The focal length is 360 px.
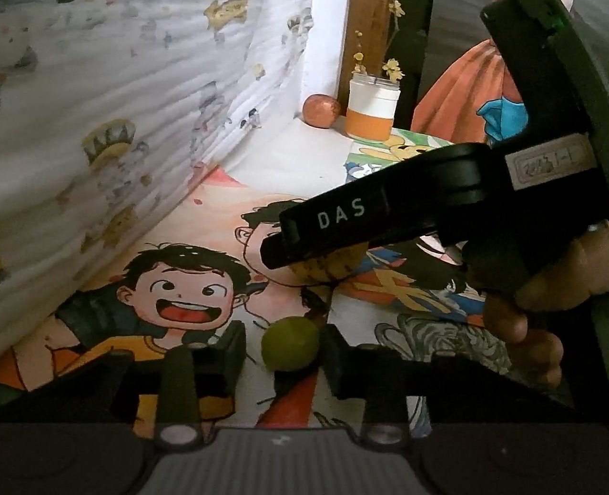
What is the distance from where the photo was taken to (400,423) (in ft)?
0.210

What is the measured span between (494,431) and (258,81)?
336mm

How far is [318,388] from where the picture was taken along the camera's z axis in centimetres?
14.6

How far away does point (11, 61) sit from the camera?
0.234 ft

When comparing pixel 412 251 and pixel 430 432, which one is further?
pixel 412 251

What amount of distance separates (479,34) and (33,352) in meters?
0.936

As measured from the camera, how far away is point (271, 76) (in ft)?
1.106

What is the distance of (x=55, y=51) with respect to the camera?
88 mm

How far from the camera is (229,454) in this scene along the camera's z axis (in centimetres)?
5.3

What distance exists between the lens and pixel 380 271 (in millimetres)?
237

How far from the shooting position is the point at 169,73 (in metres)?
0.162

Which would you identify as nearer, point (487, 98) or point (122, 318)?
point (122, 318)

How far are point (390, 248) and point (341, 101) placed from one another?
436mm

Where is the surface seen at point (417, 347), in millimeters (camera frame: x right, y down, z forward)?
(61, 54, 179)

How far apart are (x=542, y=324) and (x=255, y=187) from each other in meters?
0.264

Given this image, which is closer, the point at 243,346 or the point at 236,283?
the point at 243,346

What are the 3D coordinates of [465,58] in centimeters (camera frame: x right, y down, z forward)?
(39.0, -44.4, 69.0)

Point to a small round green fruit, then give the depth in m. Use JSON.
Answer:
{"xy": [290, 344], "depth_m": 0.150}
